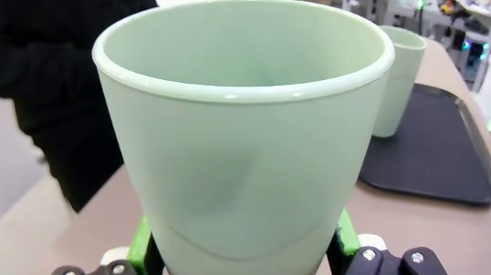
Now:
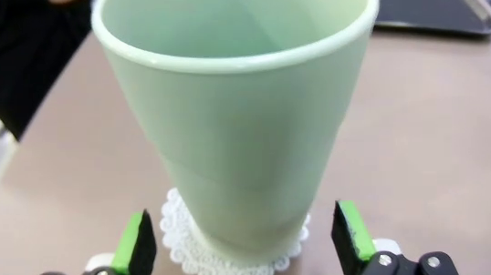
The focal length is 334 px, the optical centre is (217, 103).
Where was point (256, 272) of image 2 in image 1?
out of view
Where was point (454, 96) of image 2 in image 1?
hidden
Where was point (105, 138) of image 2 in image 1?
hidden
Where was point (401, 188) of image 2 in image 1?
out of view
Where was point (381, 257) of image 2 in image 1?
on the gripper
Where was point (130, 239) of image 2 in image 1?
on the gripper
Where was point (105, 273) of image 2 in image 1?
on the gripper
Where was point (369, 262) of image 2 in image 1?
on the gripper
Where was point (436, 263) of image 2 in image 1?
on the gripper
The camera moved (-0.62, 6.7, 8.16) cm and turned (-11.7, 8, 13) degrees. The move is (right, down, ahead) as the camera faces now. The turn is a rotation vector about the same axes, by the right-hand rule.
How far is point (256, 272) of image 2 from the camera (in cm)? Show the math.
In image 1: out of view, so can't triangulate
Estimated depth ≈ 18.0 cm
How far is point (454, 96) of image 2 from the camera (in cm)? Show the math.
In image 1: hidden, so can't triangulate
Estimated depth ≈ 26.3 cm
